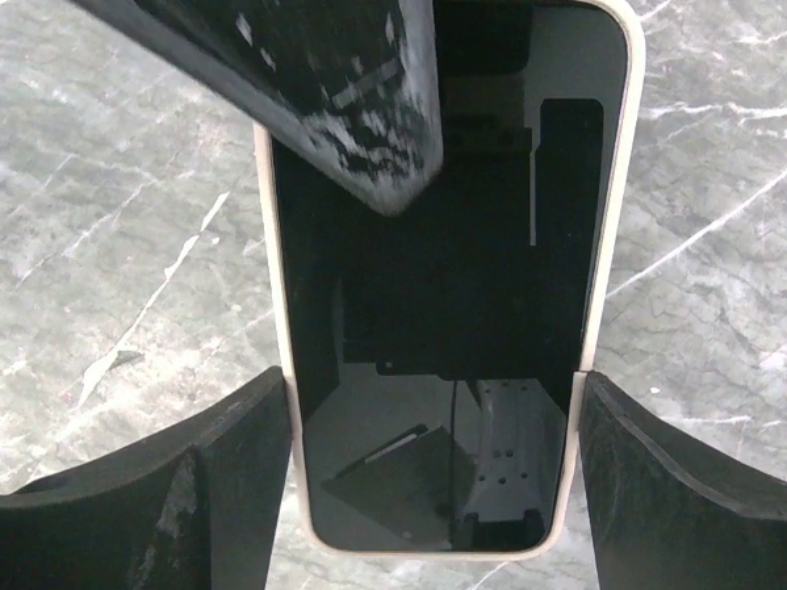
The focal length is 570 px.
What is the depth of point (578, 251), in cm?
12.2
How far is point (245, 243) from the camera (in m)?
0.254
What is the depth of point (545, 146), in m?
0.113
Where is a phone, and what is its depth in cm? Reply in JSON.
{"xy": [439, 301], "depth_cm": 12.9}
